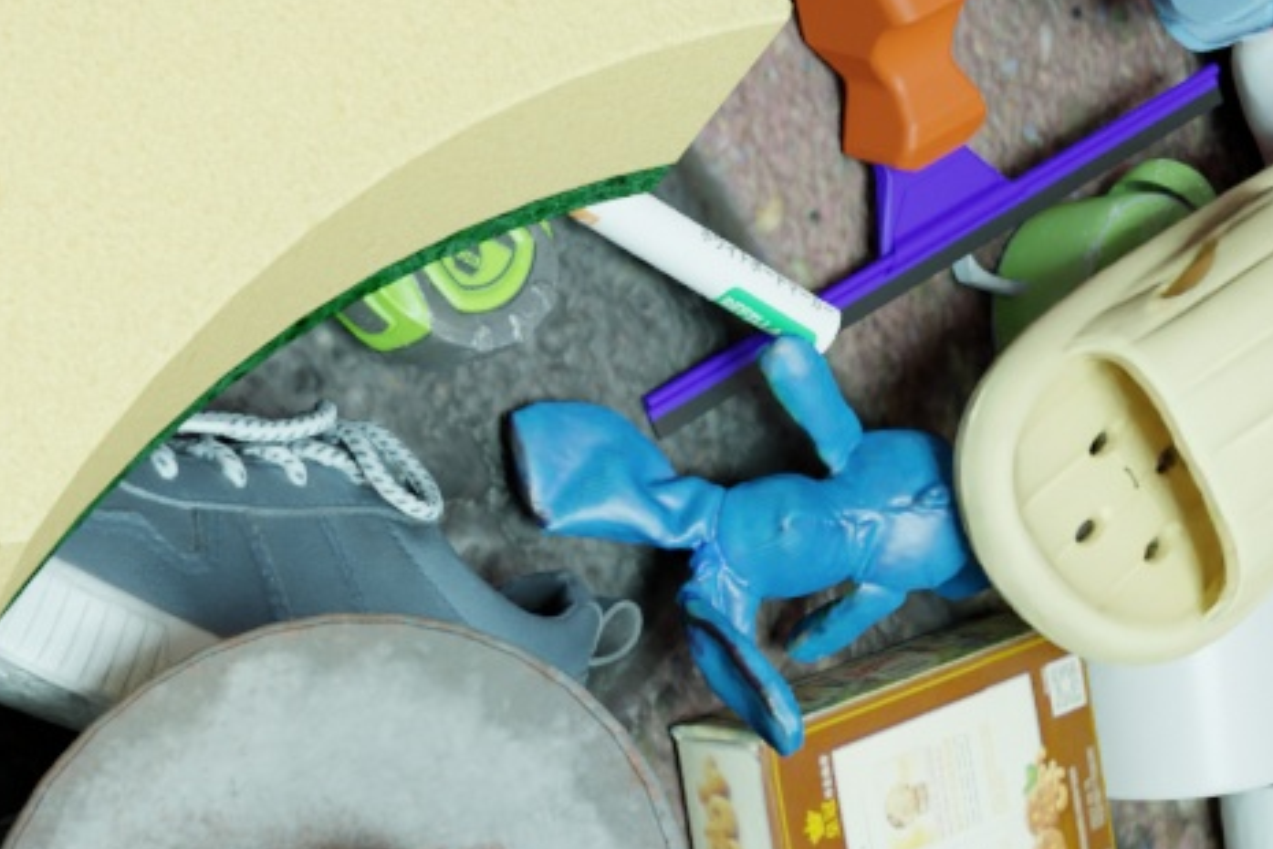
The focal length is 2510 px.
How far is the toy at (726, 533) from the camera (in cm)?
71.0
